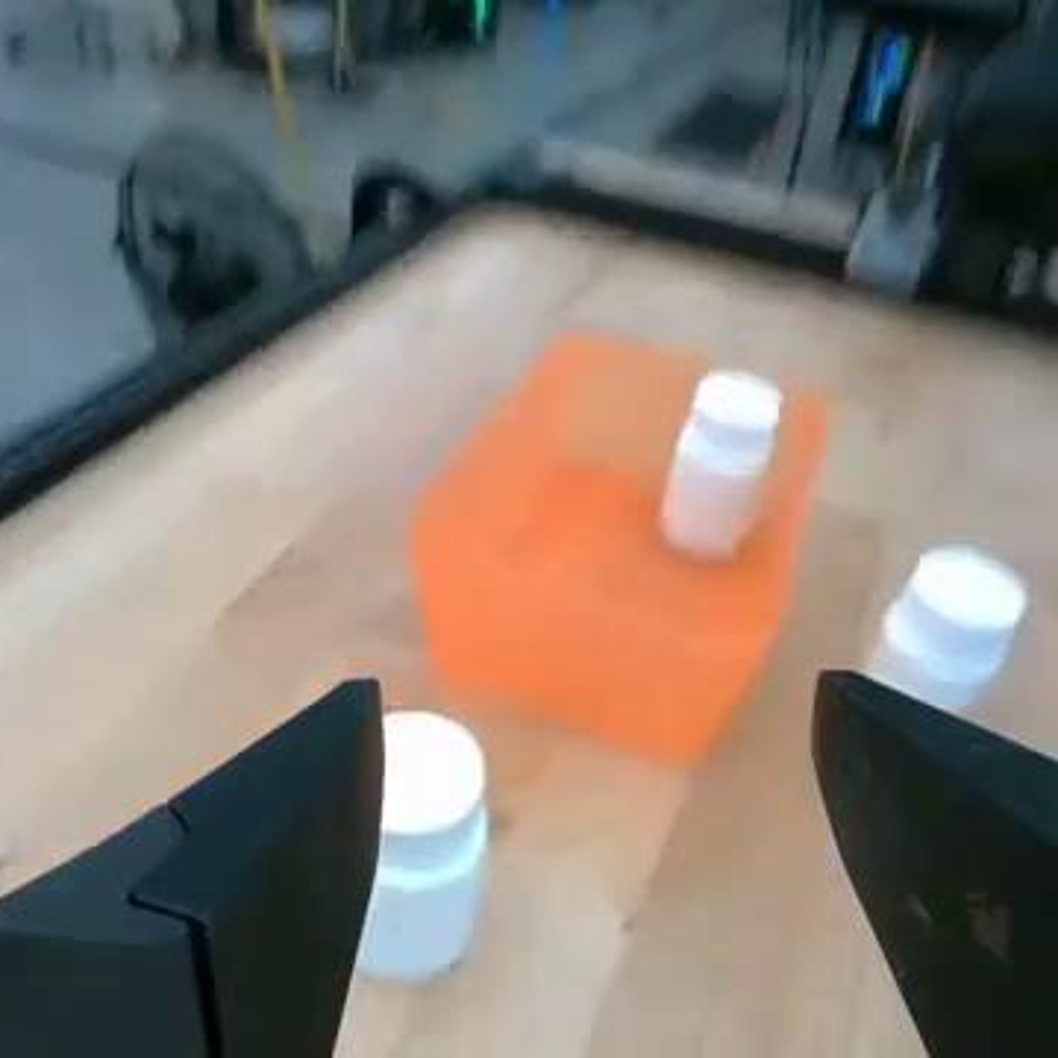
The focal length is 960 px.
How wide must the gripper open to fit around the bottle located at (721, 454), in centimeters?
Roughly 3.5 centimeters.
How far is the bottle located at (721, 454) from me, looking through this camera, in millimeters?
Maybe 380 millimeters.
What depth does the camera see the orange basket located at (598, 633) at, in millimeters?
Roughly 307 millimeters from the viewpoint.
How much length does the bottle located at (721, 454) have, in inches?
It comes to about 3.2 inches.
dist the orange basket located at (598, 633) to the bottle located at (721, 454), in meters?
~0.112 meters
